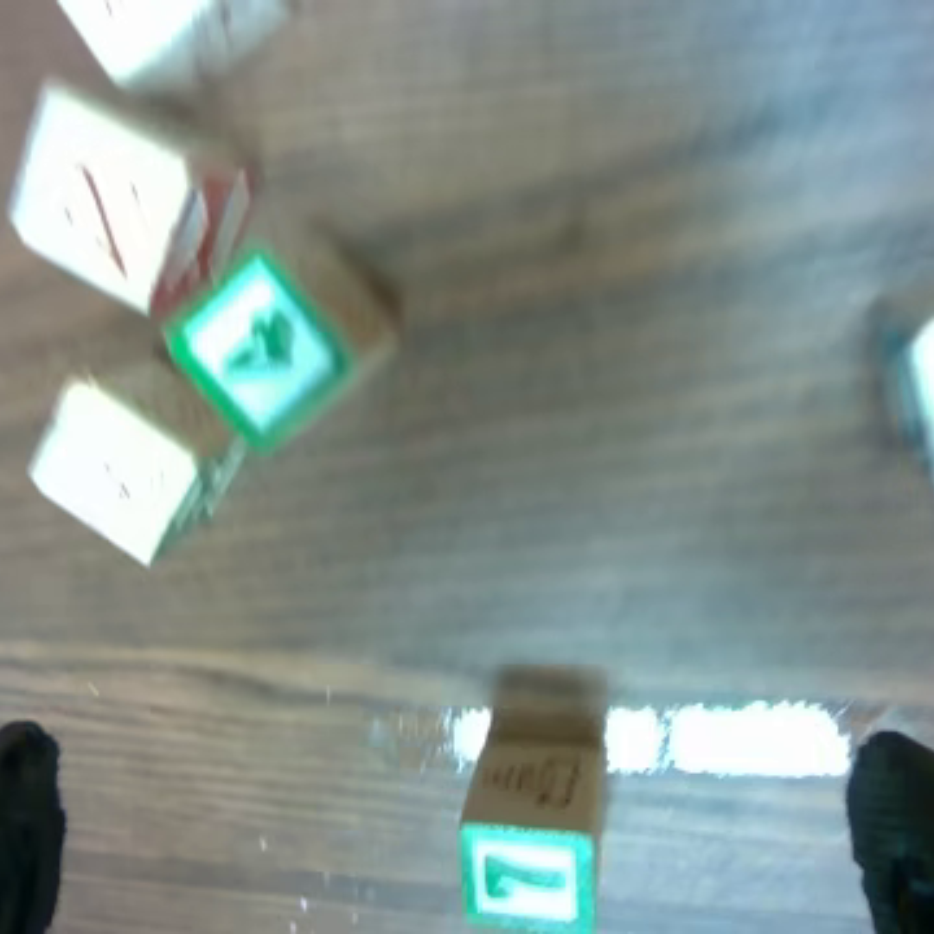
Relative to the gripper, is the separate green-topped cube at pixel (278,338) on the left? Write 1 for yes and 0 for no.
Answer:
1
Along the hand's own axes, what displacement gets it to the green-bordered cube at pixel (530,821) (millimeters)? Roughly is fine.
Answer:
Right: 12 mm, then down: 76 mm, then forward: 63 mm
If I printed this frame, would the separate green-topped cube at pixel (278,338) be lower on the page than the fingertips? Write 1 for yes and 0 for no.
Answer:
0
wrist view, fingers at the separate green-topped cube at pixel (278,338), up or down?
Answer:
Up
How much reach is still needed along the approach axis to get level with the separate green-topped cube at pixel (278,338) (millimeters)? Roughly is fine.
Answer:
Approx. 82 mm
